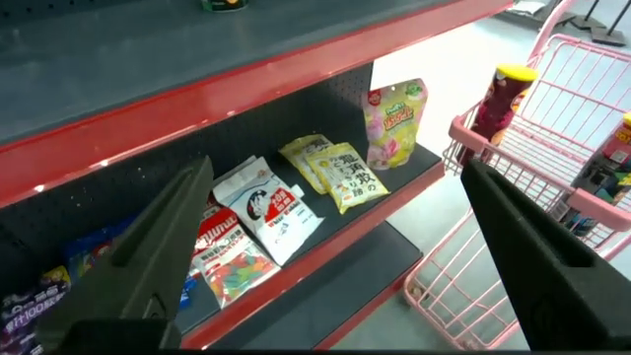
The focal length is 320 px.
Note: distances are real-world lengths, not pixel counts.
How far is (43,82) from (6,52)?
10.7 centimetres

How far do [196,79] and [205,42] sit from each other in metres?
0.085

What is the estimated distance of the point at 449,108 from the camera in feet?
6.394

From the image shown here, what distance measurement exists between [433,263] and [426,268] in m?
0.034

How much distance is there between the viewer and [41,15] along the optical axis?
0.404 m

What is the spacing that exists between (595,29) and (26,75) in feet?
12.185

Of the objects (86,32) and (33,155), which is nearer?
(33,155)

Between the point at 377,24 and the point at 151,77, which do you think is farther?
the point at 377,24

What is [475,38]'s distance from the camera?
263.3cm

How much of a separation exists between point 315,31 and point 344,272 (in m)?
0.757

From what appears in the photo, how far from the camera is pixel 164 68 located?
298 millimetres

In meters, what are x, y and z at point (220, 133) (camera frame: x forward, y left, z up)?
(0.665, 0.198, 0.108)

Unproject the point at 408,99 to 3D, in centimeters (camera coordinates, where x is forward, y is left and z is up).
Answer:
(68.8, -20.0, 18.6)

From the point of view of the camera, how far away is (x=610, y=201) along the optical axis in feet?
1.566

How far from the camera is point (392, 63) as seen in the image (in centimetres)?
231.7

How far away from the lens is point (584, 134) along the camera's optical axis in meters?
1.828

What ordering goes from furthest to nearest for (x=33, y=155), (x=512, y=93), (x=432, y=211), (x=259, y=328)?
1. (x=432, y=211)
2. (x=259, y=328)
3. (x=512, y=93)
4. (x=33, y=155)

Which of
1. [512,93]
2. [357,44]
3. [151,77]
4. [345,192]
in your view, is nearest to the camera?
[151,77]

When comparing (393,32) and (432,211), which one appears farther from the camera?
(432,211)

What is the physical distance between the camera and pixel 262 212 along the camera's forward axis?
617 millimetres

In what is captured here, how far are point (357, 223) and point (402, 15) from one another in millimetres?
399

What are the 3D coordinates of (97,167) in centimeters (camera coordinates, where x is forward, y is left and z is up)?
(25.2, 17.3, 1.5)

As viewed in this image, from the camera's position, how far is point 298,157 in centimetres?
75.9
